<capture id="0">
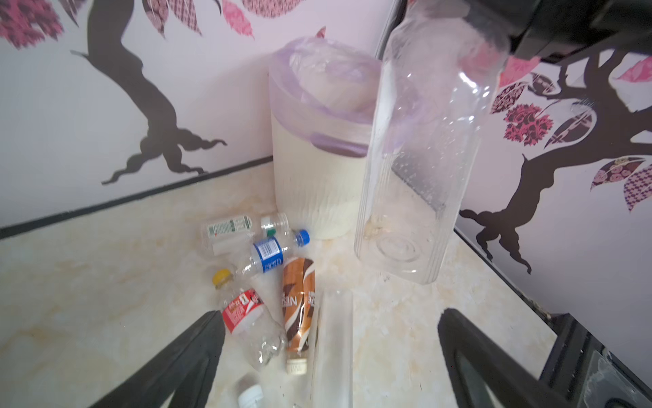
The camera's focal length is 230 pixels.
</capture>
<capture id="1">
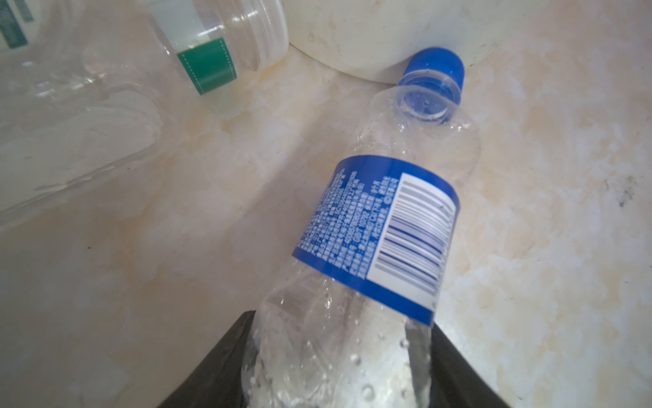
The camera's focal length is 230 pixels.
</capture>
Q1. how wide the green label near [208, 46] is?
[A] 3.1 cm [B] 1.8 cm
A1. B

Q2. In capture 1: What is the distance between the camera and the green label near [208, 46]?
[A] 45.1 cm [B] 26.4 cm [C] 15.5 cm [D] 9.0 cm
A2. D

